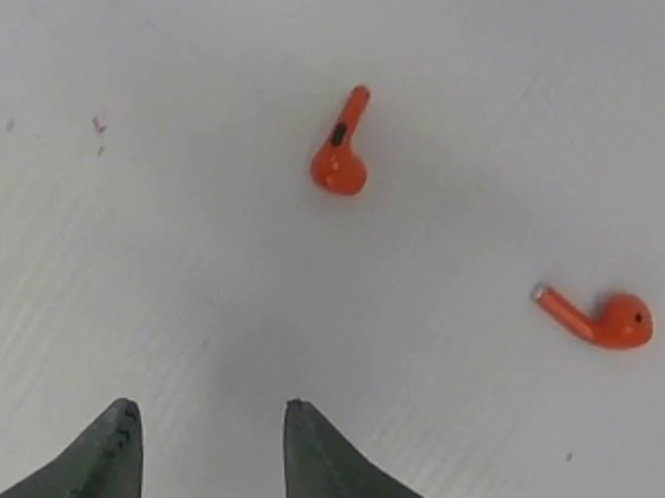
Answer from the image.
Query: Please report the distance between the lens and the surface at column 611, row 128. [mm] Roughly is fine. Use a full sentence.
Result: Seen from the camera, the surface at column 611, row 128 lies at a depth of 240 millimeters.
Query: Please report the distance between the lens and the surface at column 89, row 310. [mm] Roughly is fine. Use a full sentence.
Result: Seen from the camera, the surface at column 89, row 310 lies at a depth of 225 millimeters.
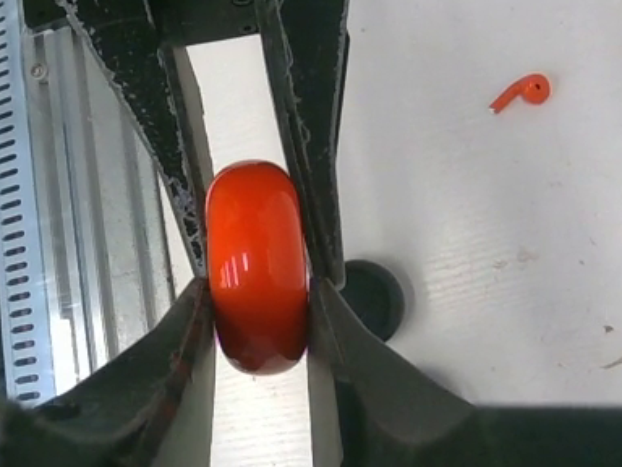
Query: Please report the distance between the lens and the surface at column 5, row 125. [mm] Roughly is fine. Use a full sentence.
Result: Seen from the camera, the surface at column 5, row 125 lies at a depth of 438 millimeters.
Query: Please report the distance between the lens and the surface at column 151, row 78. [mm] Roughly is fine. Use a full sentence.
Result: Seen from the camera, the surface at column 151, row 78 lies at a depth of 129 millimeters.
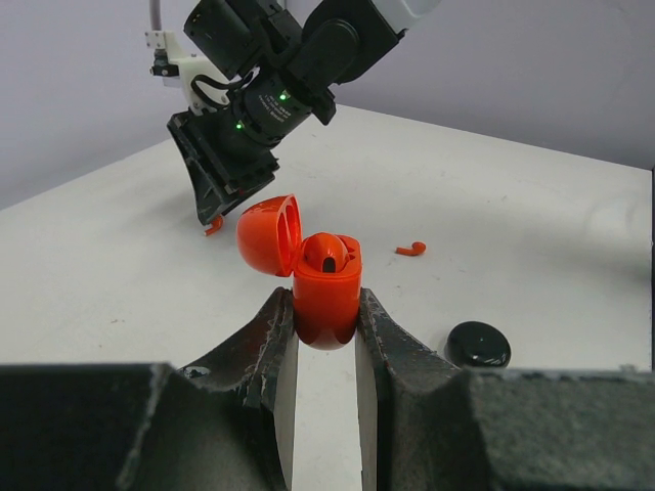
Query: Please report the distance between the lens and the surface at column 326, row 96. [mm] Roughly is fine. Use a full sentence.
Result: Seen from the camera, the surface at column 326, row 96 lies at a depth of 340 millimeters.
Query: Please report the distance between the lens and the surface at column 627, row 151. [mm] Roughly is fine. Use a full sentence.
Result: Seen from the camera, the surface at column 627, row 151 lies at a depth of 631 millimeters.
